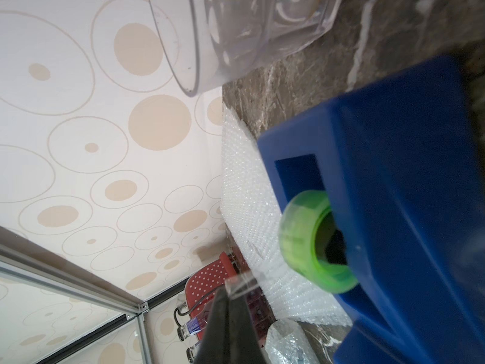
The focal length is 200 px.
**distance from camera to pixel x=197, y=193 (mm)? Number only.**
529

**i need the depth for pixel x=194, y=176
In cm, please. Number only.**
47.6

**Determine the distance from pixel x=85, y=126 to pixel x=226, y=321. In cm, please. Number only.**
32.3

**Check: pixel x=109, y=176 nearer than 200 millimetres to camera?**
No.

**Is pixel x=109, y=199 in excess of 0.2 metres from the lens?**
Yes.

